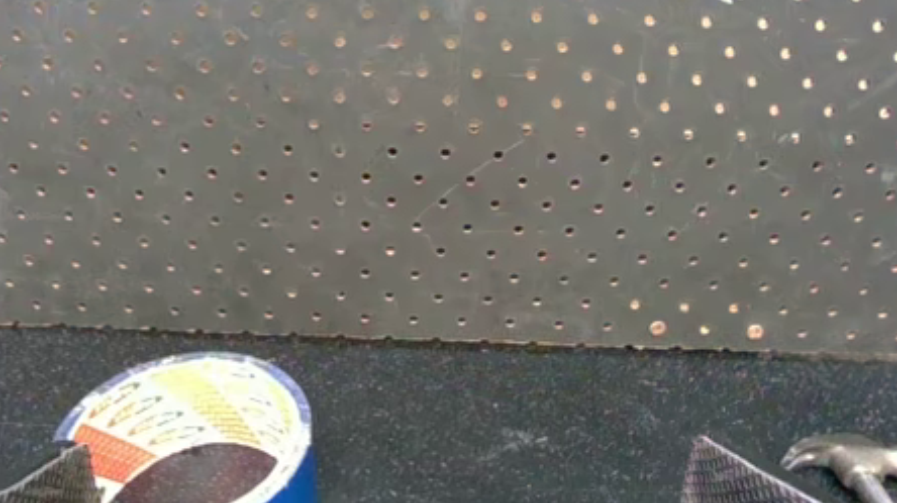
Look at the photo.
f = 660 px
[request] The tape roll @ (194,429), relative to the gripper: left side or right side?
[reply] Should be left.
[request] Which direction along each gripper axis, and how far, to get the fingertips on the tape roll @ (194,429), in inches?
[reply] Go 3 inches left, 5 inches down and 6 inches forward.
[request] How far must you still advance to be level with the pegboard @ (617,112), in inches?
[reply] About 9 inches, forward only.
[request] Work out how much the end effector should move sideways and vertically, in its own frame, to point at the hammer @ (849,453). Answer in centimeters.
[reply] The alignment correction needed for the hammer @ (849,453) in the end effector's frame is 19 centimeters right and 13 centimeters down.
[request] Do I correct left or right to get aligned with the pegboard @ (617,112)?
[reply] Right, I think.
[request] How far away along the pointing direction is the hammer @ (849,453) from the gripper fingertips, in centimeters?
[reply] 13 centimeters ahead.
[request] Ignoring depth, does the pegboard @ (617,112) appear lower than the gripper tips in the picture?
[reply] No.
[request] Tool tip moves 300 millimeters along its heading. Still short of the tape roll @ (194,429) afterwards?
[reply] no
